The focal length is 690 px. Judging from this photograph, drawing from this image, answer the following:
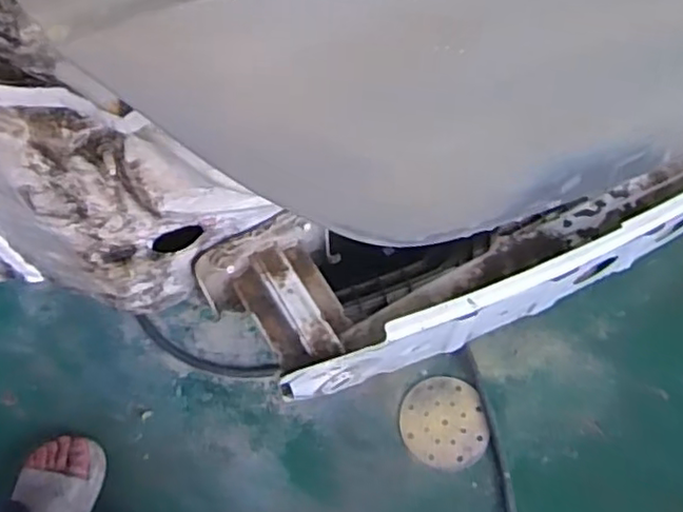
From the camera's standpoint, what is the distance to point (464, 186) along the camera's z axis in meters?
0.295

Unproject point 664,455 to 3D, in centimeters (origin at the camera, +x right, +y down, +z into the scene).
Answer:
(49.2, 30.4, 105.4)

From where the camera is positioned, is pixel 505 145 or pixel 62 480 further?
pixel 62 480

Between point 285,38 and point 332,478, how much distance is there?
93.5 cm

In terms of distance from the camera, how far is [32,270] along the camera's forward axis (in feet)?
2.143

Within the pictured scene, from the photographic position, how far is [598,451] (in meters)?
1.083

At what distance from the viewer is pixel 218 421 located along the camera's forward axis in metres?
1.094

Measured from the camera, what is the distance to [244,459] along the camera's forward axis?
41.88 inches

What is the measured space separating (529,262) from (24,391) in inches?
33.51

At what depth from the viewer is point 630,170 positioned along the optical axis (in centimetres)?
32.8

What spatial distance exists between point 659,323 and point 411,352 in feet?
2.221

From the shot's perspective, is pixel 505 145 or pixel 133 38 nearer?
pixel 133 38

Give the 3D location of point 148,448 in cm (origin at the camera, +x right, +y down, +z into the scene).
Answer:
(-30.1, 29.9, 107.7)

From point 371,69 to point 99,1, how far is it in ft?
0.287

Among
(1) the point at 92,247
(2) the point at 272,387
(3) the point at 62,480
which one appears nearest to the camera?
(1) the point at 92,247

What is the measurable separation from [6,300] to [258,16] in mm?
1121

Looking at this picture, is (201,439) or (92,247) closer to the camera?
(92,247)

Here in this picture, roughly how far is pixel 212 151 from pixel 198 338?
0.950 m

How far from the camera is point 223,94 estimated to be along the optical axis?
225 mm

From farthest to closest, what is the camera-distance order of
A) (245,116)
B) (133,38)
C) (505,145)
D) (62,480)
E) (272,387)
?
(272,387)
(62,480)
(505,145)
(245,116)
(133,38)

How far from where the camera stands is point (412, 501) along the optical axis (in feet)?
3.452

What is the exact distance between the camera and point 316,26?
21.8cm

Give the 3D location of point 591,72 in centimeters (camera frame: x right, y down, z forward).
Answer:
(9.8, -7.2, 27.1)
